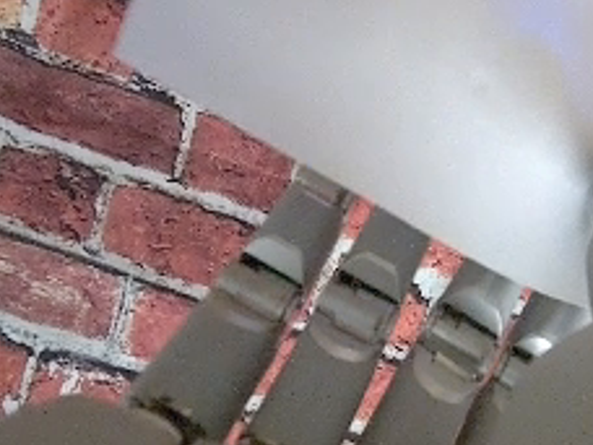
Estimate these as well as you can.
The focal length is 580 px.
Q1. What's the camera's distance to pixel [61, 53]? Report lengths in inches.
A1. 22.4 inches

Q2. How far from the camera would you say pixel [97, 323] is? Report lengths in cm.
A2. 52.5 centimetres

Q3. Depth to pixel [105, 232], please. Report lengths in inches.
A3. 21.1 inches

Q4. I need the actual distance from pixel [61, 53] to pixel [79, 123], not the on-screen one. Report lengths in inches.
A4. 2.1 inches

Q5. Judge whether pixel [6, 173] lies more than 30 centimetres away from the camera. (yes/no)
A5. yes

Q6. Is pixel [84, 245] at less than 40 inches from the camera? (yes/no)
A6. yes

